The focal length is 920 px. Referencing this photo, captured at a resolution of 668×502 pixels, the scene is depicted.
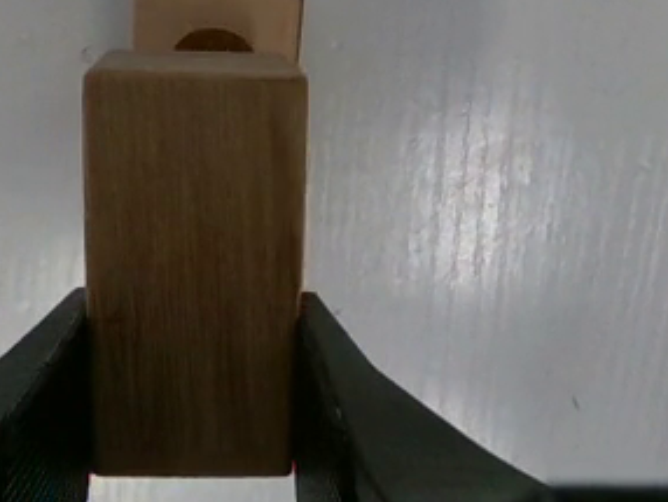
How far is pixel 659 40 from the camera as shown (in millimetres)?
214

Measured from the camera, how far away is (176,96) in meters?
0.117

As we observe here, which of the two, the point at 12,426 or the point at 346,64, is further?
the point at 346,64

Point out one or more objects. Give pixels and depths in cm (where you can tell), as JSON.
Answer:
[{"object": "tan block", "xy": [195, 246], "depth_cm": 12.2}, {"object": "round notch", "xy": [216, 43]}]

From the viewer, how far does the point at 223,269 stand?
124 mm

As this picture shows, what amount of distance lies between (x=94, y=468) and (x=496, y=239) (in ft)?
0.401

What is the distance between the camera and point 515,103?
21.4cm

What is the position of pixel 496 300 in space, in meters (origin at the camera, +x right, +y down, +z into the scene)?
(0.038, 0.012, 0.227)

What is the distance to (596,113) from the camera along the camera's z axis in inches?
8.54

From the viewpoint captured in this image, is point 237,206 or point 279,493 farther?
point 279,493

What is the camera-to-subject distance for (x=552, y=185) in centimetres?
22.0

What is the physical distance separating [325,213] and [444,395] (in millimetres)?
56

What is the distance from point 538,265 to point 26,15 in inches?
5.22

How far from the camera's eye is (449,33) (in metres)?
0.208

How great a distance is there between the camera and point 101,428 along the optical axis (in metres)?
0.128

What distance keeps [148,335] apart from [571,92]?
0.424 ft

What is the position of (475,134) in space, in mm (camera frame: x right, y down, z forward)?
(32, -27, 215)

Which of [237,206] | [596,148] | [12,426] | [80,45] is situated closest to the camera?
[12,426]
